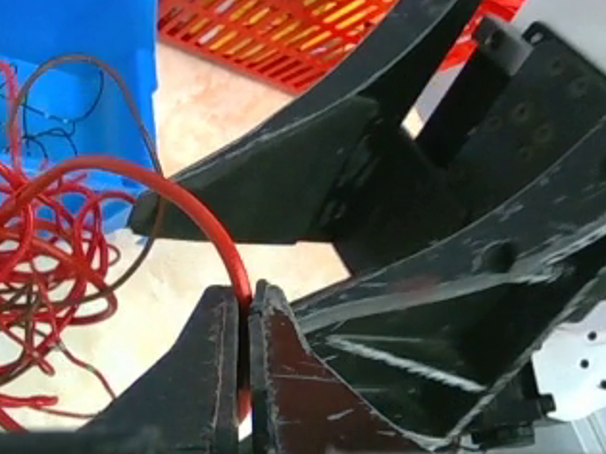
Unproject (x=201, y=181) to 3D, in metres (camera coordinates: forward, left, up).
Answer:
(0.218, 0.030, 0.013)

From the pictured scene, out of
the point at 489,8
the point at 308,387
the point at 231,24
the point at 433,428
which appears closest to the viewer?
the point at 308,387

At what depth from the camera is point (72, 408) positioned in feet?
1.57

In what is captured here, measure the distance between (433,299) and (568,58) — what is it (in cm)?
7.6

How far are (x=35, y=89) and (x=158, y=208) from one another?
36.0 centimetres

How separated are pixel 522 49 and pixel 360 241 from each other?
8.0 centimetres

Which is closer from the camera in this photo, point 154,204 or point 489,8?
point 154,204

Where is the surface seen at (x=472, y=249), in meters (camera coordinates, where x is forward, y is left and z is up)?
(0.183, -0.040, -0.005)

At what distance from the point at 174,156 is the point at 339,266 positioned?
19.4 cm

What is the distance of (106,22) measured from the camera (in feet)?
1.65

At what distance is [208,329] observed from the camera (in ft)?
0.38

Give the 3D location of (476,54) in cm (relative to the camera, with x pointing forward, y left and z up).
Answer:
(22.9, -5.2, 5.2)

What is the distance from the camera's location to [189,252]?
0.58 meters

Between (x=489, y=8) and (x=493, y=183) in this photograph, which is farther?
(x=489, y=8)

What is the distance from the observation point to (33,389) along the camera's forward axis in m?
0.46

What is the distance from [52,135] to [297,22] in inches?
8.56

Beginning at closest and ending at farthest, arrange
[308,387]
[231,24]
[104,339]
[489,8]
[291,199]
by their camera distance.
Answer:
[308,387]
[291,199]
[104,339]
[489,8]
[231,24]

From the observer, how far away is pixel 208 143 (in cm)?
63.8

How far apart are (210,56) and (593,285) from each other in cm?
51.6

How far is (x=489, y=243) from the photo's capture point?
182 millimetres

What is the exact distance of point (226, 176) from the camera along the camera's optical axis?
0.22m

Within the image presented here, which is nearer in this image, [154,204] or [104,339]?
[154,204]

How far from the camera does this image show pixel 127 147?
0.53m
